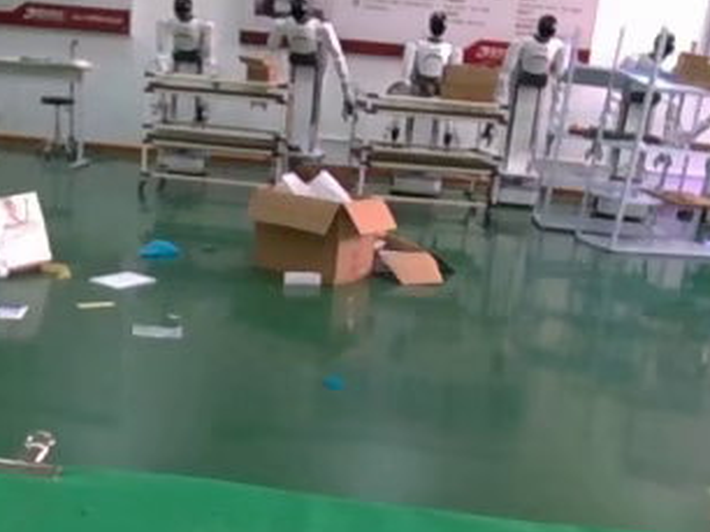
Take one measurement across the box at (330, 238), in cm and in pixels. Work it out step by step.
True span ≈ 57.8 cm
Opposite edges: (254, 231), (374, 242)
Apparent span = sqrt((374 - 254)^2 + (242 - 231)^2) = 121 px
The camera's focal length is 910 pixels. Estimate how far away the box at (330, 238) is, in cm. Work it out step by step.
Depth = focal length * true span / apparent span = 910 * 57.8 / 121 = 434.7 cm
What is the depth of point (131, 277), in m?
4.202
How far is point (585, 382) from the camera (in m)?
3.508
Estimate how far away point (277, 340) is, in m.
3.664
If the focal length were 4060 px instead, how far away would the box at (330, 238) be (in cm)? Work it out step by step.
Depth = focal length * true span / apparent span = 4060 * 57.8 / 121 = 1939.4 cm
